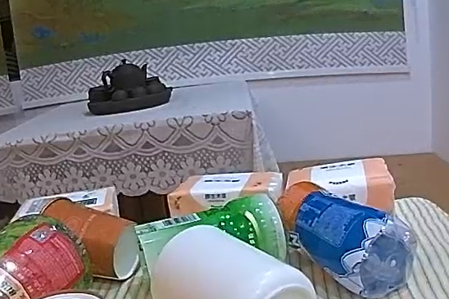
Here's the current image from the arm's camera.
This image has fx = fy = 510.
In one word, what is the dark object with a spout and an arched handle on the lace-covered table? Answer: Teapot
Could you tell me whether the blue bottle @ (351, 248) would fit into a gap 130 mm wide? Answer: yes
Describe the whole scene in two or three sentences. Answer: Several colourful containers and packages lie on a striped cloth in the foreground, including a plain white one and one with a blue label. Behind them, a table draped in patterned lace holds a dark tea set. A large green picture with a patterned border hangs on the wall at the back.
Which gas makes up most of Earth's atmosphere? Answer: Nitrogen makes up most of Earth's atmosphere.
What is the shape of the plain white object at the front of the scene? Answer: A rounded cylinder
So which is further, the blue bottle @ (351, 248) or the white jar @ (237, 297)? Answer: blue bottle
